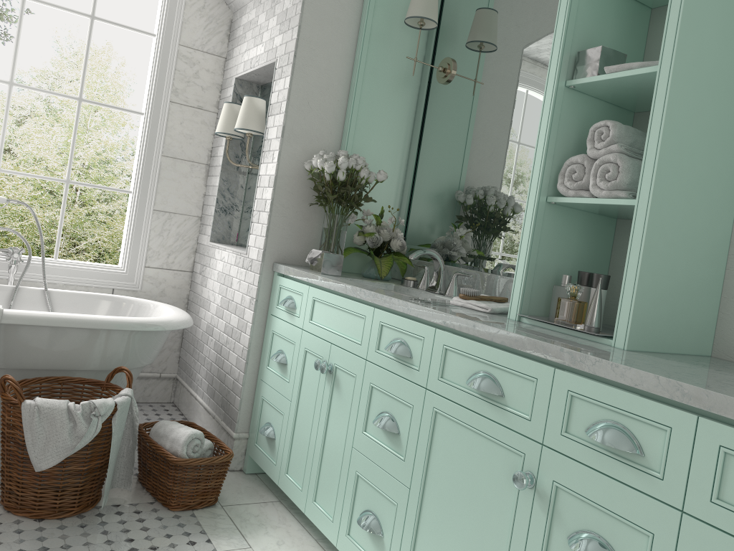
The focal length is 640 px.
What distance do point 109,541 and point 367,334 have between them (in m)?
1.31

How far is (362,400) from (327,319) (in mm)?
468

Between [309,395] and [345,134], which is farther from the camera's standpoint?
[345,134]

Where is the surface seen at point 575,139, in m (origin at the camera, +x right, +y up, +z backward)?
(0.76, 0.40, -2.31)

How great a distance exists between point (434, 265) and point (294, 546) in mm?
1395

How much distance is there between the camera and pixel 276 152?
340 cm

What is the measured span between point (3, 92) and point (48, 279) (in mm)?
5385

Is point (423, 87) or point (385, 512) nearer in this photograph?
point (385, 512)

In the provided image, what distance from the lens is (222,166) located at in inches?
164

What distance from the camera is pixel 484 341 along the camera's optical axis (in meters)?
2.02

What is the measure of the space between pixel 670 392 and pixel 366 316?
1329 mm

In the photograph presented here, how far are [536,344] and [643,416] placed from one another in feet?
1.19

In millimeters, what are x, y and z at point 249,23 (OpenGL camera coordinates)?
(-756, 1444, -4073)

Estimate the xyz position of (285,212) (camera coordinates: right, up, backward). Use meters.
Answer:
(-0.44, 0.19, -3.43)

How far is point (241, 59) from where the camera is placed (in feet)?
13.5

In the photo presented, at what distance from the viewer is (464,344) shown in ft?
6.70

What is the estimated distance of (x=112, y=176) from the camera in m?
8.87

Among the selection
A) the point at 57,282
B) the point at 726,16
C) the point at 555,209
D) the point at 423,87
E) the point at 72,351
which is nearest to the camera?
the point at 726,16

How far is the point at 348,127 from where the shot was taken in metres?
3.51

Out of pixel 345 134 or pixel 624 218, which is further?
pixel 345 134

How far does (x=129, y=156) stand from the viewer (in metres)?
8.95

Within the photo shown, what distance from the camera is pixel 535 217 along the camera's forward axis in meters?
2.24

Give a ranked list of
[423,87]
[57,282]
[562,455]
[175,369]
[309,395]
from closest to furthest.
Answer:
[562,455]
[309,395]
[423,87]
[57,282]
[175,369]
